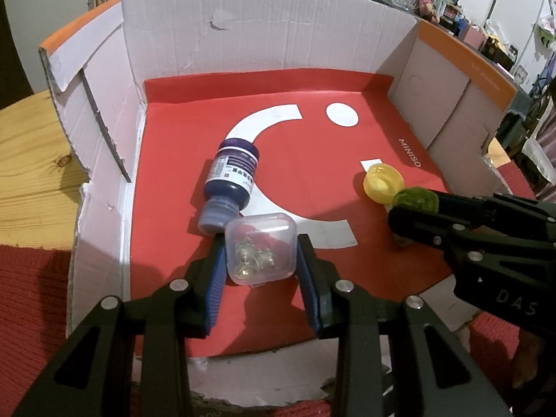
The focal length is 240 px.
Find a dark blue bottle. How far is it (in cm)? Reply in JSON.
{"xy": [229, 181], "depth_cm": 12.6}
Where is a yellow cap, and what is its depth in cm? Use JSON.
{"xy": [383, 181], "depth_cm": 15.5}
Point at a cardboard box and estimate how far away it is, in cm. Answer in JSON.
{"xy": [173, 32], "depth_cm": 15.2}
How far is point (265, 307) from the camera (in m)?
0.109
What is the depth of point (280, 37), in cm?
17.7
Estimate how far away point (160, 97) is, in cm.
19.2
